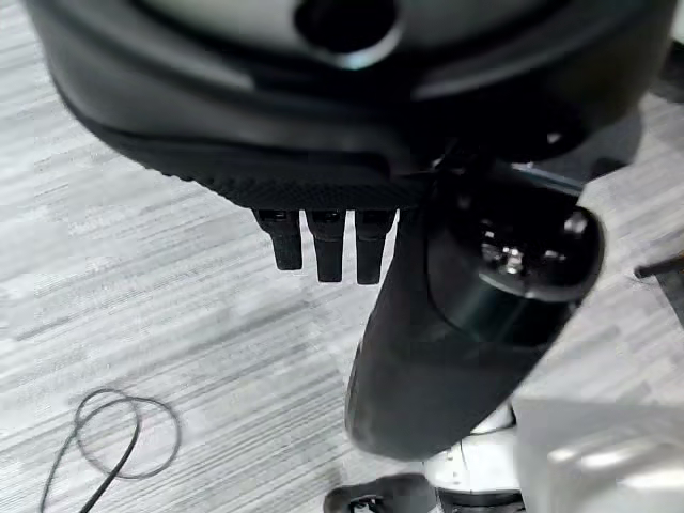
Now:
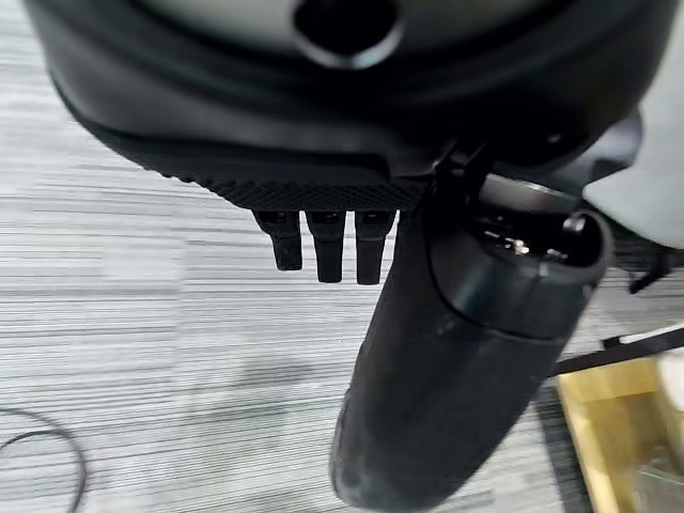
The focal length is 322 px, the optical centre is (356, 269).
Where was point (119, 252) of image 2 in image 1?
[238, 297]
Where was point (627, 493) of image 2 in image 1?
out of view
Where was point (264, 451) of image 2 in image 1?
hidden
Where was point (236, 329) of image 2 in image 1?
hidden
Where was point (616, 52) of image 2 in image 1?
on the gripper
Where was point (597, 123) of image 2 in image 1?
on the gripper
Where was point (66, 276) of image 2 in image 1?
[207, 337]
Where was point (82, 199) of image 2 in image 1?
[177, 259]
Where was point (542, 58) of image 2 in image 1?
on the gripper
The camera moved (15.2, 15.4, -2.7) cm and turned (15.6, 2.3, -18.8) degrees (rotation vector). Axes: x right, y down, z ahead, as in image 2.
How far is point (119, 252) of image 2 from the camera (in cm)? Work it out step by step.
In image 1: (238, 297)
Lens distortion: small
With the camera's turn undone = (238, 297) rotated by (-15.6, -2.3, 18.8) degrees = (200, 344)
Parallax in y = 344 - 252 = 92 px
Pixels from centre = 344 - 269 = 75 px
Depth = (focal length × move down - pixels from centre × move ahead) / parallax = (322 × 15.4 - 75 × (-2.7)) / 92 = (4958.8 - (-202.5)) / 92 = 5161.3 / 92 = 56.1 cm
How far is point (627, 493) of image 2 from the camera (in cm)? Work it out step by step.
In image 1: out of view, so can't triangulate
Depth ≈ 53.9 cm
